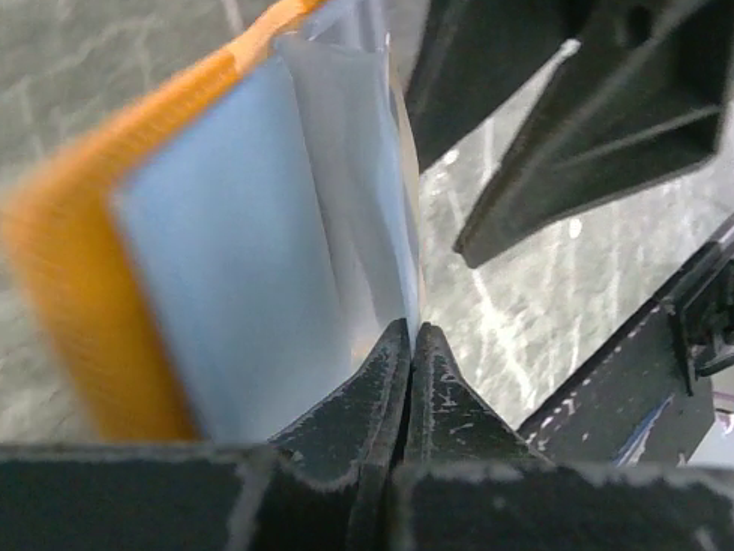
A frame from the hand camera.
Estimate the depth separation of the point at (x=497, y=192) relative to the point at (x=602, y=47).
~2.8 centimeters
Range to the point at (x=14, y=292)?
~16.6 centimeters
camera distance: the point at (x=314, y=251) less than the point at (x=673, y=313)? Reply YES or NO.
YES
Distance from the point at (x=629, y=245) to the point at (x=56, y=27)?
~32.5 centimeters
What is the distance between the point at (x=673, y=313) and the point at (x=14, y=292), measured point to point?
~38.8 centimeters
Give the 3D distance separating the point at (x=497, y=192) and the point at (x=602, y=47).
~4.5 centimeters
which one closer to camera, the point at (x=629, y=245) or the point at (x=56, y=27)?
the point at (x=56, y=27)
